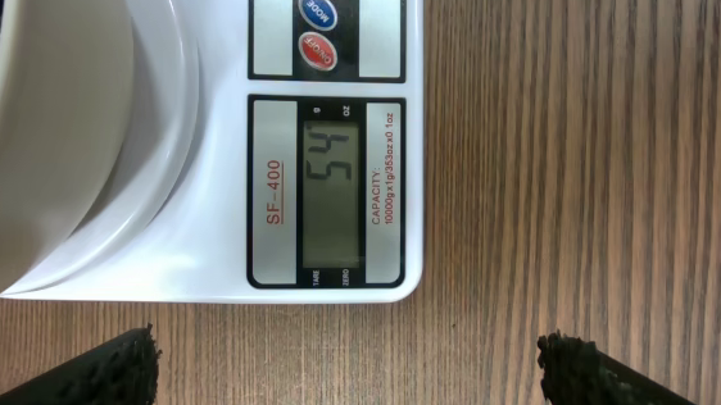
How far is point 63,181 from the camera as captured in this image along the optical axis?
8.8cm

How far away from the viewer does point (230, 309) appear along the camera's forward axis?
16.7cm

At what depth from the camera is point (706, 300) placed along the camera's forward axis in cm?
15.9

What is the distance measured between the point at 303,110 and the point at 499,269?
0.10 metres

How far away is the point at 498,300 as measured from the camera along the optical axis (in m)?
0.16

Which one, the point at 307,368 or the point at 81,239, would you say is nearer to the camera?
the point at 81,239

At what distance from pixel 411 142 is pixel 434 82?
31 mm

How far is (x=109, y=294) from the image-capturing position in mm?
147

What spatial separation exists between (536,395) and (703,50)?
14.9 centimetres

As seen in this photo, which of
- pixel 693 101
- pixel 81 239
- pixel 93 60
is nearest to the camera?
pixel 93 60

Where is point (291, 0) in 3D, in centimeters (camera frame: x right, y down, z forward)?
(-2.4, -7.1, 14.7)

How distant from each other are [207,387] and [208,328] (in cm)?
2.4

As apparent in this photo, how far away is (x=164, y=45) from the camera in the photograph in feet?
0.43

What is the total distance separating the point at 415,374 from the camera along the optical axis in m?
0.16

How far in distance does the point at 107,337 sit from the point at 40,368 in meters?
0.03

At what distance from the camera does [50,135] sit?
8.0 centimetres

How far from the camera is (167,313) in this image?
168 millimetres

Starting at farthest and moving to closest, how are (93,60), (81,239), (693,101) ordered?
1. (693,101)
2. (81,239)
3. (93,60)

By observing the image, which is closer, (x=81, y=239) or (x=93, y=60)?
(x=93, y=60)

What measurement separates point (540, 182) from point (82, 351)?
0.20 meters

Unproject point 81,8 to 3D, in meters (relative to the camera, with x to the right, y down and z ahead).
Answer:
(-0.056, -0.039, 0.083)

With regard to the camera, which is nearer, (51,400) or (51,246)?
(51,400)

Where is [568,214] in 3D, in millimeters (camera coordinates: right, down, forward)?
(81, 5, 162)
